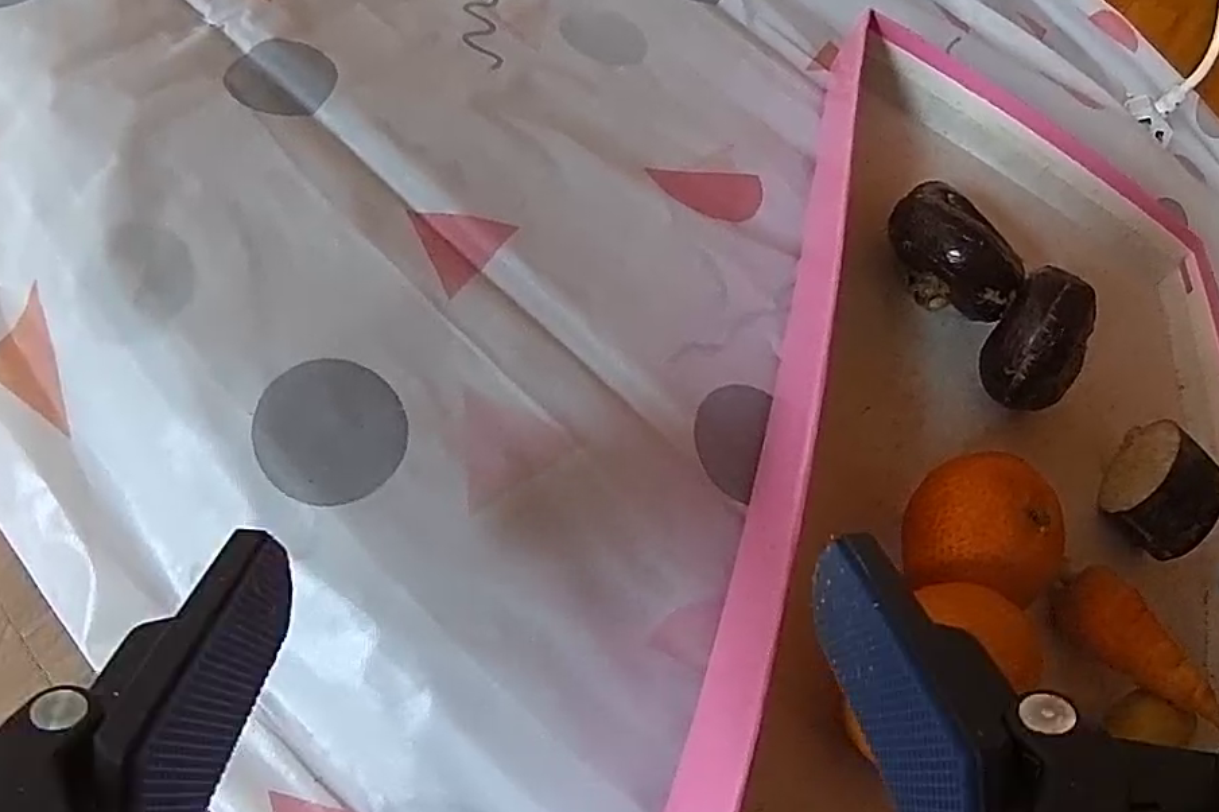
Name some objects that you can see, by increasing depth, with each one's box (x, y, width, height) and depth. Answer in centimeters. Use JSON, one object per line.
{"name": "orange fruit", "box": [915, 582, 129, 113], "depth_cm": 13.0}
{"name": "orange fruit", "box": [901, 451, 164, 156], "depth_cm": 15.0}
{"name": "dark purple vegetable piece", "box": [979, 267, 117, 144], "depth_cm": 19.2}
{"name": "dark purple vegetable piece", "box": [888, 180, 137, 140], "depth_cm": 20.4}

